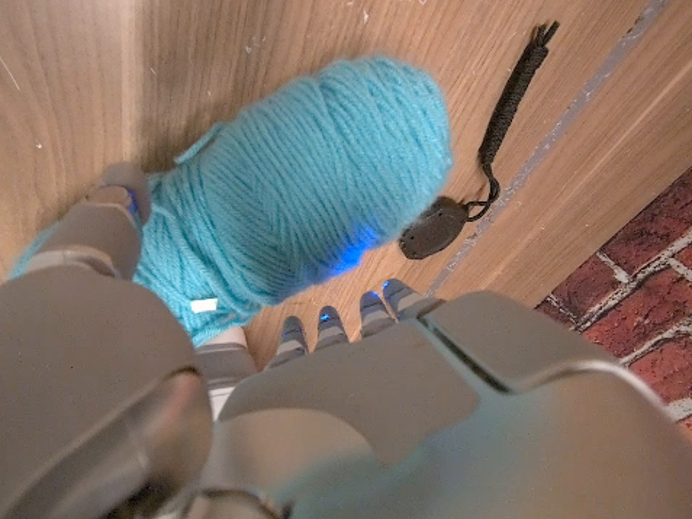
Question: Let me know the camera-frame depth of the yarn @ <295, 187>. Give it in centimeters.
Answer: Around 15.9 cm.

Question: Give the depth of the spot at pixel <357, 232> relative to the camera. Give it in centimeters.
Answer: It's roughly 17.7 cm from the lens.

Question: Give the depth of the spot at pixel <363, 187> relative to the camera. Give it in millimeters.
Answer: Its depth is about 167 mm.

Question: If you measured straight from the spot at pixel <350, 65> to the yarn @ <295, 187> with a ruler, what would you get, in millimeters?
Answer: The distance is about 63 mm.

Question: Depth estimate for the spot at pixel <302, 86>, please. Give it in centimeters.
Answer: The spot at pixel <302, 86> sits about 16.6 cm away.

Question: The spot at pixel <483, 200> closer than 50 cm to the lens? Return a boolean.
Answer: True

